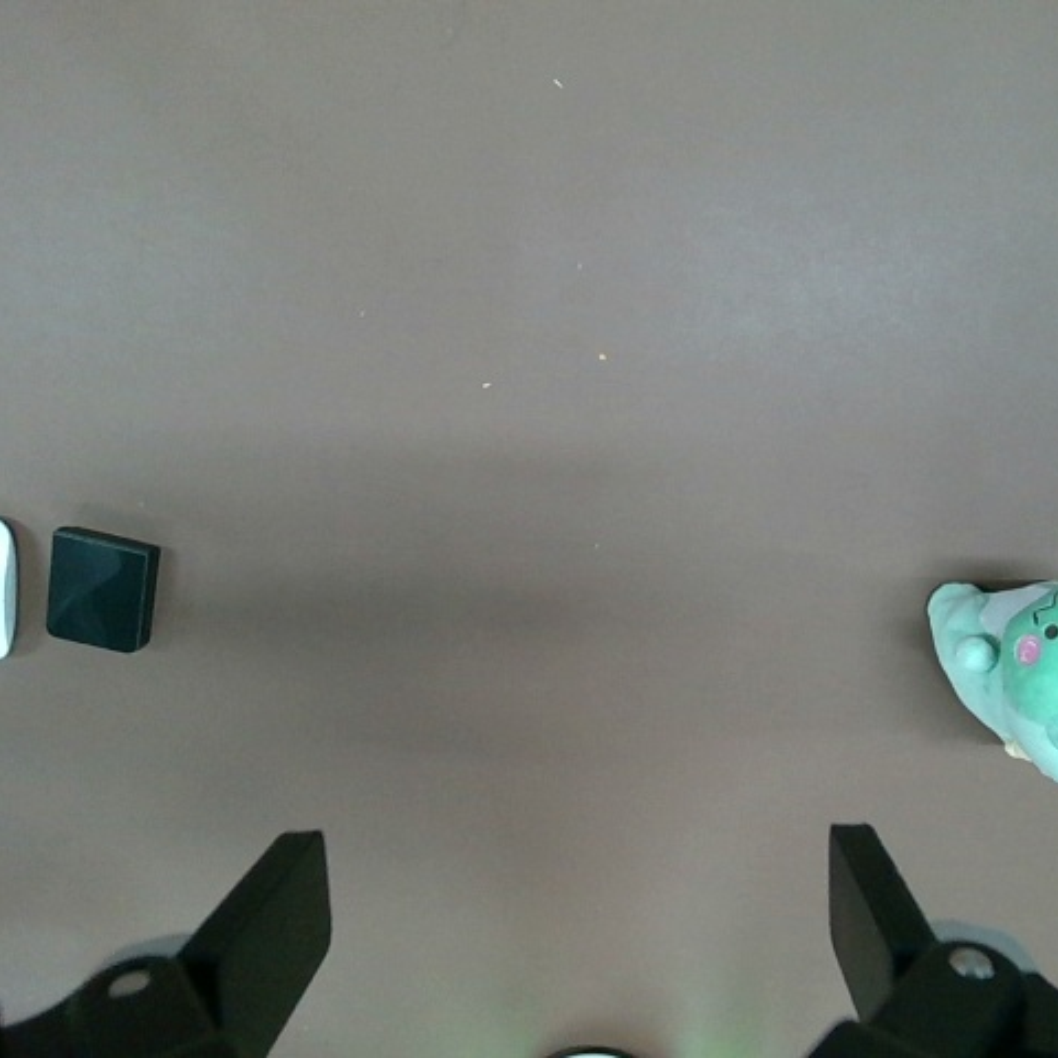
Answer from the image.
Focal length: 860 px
To tow the phone near [102, 591] closer to the centre of the photo, which side of it should the rope be tied to, left or right? -> Right
If x were measured rightward from the left edge, which of the phone near [102, 591] and the image centre would have the higher x, the centre or the object? -> The centre
